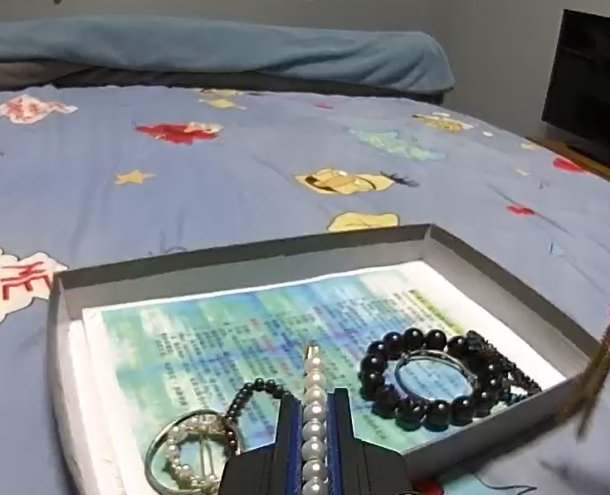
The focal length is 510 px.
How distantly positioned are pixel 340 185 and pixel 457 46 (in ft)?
6.678

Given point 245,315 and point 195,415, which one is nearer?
point 195,415

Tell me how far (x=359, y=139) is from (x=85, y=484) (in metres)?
0.704

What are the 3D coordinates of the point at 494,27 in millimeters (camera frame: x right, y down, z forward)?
(839, -1005, 2045)

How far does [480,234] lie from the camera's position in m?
0.500

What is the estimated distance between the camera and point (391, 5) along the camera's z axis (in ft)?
7.804

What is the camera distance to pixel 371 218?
1.636 feet

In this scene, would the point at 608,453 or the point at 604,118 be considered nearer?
the point at 608,453

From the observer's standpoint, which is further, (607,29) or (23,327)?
(607,29)

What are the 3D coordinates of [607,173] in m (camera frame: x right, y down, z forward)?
(0.889, -0.234, 1.316)

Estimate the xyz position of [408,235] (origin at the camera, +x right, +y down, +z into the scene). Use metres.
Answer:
(0.083, -0.010, 0.404)

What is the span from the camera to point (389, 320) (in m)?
0.339

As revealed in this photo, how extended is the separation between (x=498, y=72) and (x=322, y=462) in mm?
2290

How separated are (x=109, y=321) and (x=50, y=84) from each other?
2.831ft

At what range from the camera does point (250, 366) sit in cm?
28.0

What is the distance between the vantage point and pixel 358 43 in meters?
1.218

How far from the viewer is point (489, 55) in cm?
209.5

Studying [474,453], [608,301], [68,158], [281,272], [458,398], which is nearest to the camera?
[474,453]

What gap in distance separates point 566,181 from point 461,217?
0.356m

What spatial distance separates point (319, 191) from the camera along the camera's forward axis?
552 millimetres

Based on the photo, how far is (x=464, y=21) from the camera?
2.214m

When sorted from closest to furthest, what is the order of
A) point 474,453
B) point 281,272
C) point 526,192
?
1. point 474,453
2. point 281,272
3. point 526,192

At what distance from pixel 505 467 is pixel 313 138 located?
0.610 meters
